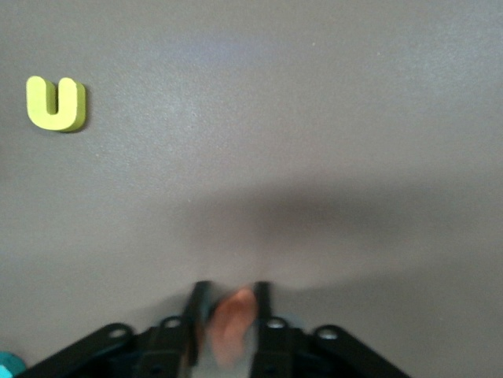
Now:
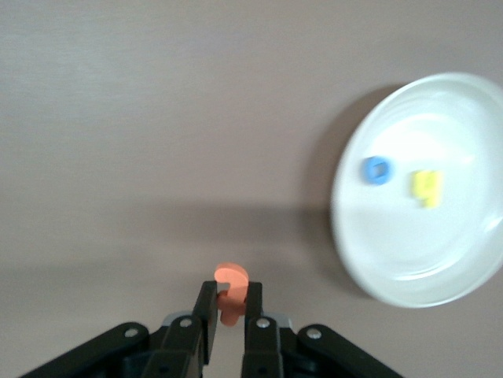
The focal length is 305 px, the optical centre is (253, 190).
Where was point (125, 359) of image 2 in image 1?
on the gripper
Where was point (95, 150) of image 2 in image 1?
[312, 117]
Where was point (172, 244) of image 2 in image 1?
[447, 223]
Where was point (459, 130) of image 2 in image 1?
out of view
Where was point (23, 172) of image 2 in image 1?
[233, 176]
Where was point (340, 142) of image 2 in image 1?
out of view
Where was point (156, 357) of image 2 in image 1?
on the gripper
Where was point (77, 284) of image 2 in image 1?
[333, 312]
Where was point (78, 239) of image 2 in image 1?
[320, 248]
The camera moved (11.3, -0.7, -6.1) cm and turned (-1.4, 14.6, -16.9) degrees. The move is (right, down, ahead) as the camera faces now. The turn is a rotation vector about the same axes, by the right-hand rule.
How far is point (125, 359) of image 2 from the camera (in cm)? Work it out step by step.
Match in image 1: it moves with the camera, so can't triangulate
Estimated depth ≈ 10.1 cm
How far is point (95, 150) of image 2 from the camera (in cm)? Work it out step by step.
Match in image 1: (312, 117)
Lens distortion: small
Corrected for the turn = (312, 117) rotated by (1.4, -14.6, 16.9) degrees = (254, 120)
Parallax in x = 254 - 95 = 159 px
Pixels from centre = 254 - 253 = 1 px
Depth = (focal length × move right - pixels from centre × move ahead) / parallax = (305 × 11.3 - 1 × (-6.1)) / 159 = (3446.5 - (-6.1)) / 159 = 3452.6 / 159 = 21.7 cm
